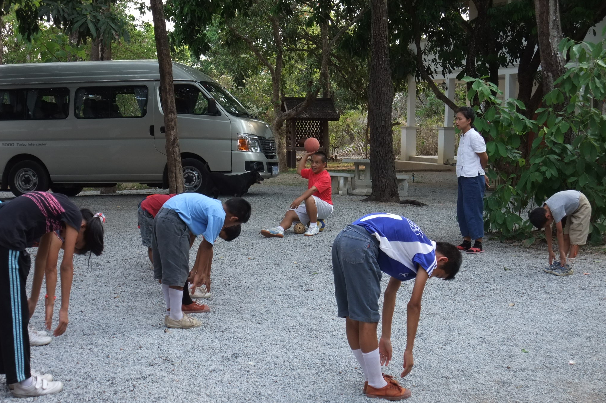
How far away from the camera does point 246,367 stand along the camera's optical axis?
12.6 ft

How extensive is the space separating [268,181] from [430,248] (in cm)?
1300

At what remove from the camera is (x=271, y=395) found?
3.44 metres

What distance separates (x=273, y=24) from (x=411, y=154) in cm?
740

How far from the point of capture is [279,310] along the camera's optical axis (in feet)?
16.7

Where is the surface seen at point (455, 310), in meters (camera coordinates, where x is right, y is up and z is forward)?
(1.31, -0.94, 5.04)

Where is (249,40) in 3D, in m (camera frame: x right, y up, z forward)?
(-1.72, 5.19, 19.00)

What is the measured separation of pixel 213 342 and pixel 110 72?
8.85 meters

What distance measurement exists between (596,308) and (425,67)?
50.4 ft

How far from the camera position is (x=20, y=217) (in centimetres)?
321

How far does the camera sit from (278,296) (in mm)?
5478

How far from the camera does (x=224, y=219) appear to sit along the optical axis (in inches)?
170

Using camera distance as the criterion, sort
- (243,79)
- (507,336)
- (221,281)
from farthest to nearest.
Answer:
1. (243,79)
2. (221,281)
3. (507,336)

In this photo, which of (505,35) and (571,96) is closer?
(571,96)

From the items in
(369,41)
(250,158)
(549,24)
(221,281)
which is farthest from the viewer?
(369,41)

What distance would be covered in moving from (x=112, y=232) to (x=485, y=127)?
539 centimetres

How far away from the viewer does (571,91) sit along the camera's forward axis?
6.88 m

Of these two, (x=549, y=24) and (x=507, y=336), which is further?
(x=549, y=24)

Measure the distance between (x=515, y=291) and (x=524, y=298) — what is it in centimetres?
22

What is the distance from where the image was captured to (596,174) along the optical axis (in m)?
7.09

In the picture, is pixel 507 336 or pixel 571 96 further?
pixel 571 96

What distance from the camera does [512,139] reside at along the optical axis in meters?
7.23

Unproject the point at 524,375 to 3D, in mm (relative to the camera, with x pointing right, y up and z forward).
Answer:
(1394, -1098, 3701)
